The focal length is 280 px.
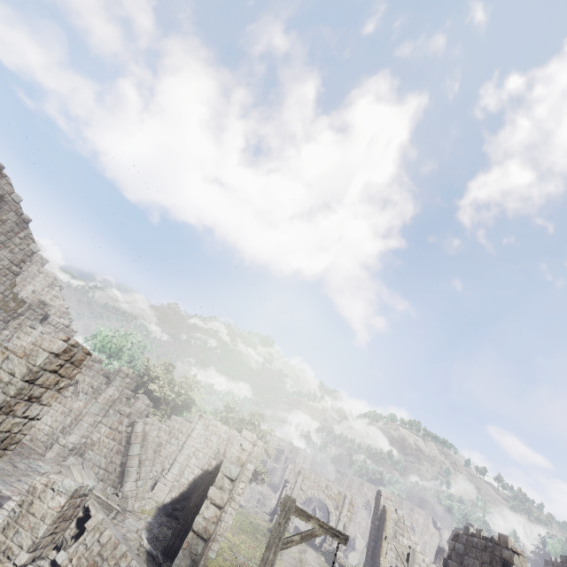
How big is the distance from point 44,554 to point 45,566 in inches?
13.1

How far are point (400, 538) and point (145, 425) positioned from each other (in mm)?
22804

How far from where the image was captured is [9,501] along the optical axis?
1080cm

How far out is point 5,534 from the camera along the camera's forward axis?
27.2 ft

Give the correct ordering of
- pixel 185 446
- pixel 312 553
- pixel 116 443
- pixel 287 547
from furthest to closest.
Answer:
pixel 312 553 → pixel 185 446 → pixel 116 443 → pixel 287 547

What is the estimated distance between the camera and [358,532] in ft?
178

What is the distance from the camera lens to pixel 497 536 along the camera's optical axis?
495 inches

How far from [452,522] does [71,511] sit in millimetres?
101496

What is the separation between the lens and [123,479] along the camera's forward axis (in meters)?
16.5

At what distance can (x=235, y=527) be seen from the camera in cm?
2212

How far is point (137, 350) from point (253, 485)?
42141 millimetres

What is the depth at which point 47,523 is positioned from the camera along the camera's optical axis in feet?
27.8

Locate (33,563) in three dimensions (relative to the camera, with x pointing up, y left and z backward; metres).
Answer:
(-8.36, 7.48, -8.48)

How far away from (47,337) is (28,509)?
651cm

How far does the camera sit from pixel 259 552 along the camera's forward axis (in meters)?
18.8

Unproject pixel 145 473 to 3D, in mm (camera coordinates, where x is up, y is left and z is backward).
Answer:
(-11521, 8352, -17188)

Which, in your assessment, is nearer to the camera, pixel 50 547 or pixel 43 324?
pixel 50 547

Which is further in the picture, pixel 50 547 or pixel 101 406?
pixel 101 406

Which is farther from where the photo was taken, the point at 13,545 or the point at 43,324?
the point at 43,324

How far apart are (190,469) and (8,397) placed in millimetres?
19625

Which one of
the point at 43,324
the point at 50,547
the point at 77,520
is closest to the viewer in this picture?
the point at 50,547

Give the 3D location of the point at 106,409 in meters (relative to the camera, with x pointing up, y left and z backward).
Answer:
(-8.22, 11.51, -18.47)

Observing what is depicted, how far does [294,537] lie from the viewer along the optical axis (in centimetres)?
595
